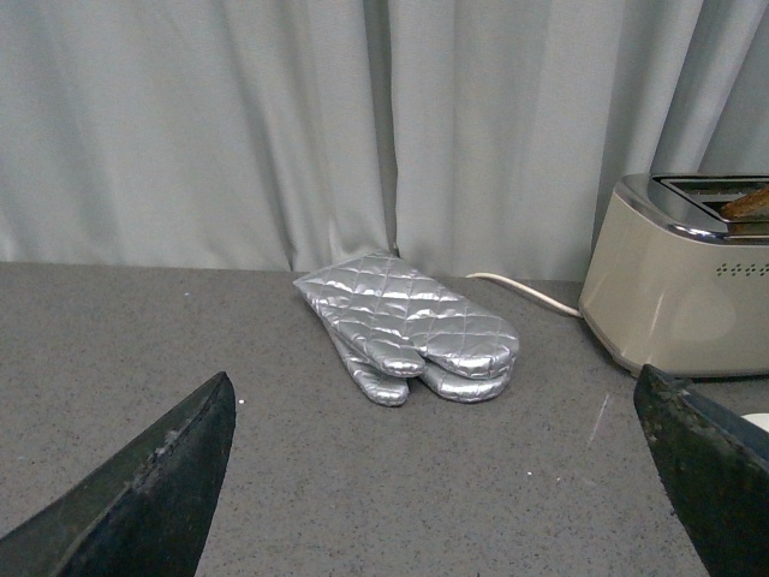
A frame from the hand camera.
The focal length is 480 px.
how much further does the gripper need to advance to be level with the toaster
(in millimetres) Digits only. 313
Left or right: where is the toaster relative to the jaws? right
